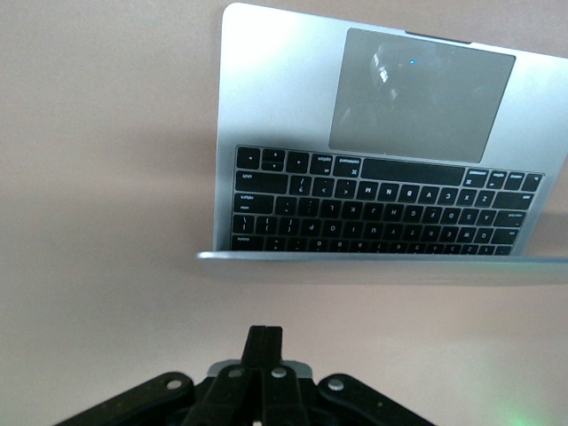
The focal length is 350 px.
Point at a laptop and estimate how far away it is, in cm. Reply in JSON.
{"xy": [369, 139], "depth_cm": 26.7}
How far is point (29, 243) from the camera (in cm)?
26.6
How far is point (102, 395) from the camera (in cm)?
34.0
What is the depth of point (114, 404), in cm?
9.9
